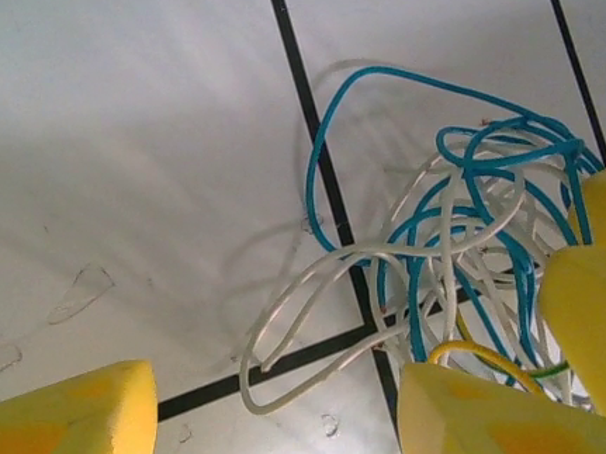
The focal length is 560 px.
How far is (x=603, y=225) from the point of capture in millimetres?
129

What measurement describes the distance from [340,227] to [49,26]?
0.084 m

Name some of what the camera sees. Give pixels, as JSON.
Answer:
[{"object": "cables", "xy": [453, 219]}]

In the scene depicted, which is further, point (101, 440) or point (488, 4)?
point (488, 4)

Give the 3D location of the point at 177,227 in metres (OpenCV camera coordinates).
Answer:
(-0.029, 0.000, 0.127)

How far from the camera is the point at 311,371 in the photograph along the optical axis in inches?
5.39

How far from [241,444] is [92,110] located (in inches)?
3.25

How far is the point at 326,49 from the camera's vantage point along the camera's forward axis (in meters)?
0.147

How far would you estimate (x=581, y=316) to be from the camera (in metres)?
0.102

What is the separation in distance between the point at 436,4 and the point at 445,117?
0.035 meters

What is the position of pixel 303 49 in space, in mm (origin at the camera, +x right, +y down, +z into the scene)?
(0, -47, 144)

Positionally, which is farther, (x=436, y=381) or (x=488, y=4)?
(x=488, y=4)

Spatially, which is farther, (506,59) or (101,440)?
(506,59)

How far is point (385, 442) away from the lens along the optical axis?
0.143m

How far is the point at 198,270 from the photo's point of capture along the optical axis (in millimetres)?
128

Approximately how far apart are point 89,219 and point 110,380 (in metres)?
0.047

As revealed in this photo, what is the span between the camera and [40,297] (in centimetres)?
11.4

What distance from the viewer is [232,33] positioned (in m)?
0.136
